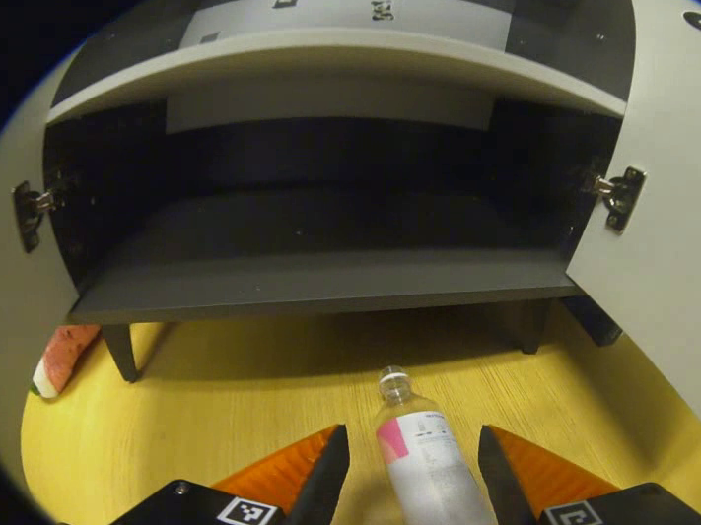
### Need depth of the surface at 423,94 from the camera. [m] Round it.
0.38 m

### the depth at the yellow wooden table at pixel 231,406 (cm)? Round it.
25 cm

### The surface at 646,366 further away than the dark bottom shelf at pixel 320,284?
yep

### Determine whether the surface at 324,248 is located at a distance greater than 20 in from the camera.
nope

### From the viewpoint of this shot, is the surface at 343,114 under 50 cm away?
yep

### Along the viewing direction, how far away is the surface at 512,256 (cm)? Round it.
27 cm

